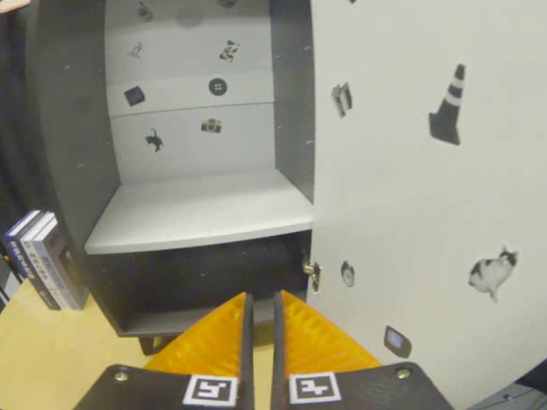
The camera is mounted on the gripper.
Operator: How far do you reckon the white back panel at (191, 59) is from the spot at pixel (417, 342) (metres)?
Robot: 0.654 m
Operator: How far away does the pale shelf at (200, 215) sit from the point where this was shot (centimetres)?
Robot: 44.9 cm
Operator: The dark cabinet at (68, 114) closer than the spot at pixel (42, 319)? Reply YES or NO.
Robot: YES
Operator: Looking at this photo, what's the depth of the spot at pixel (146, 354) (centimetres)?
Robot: 47.7 cm
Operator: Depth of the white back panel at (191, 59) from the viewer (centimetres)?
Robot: 52.8 cm
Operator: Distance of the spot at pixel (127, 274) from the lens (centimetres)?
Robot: 49.0 cm
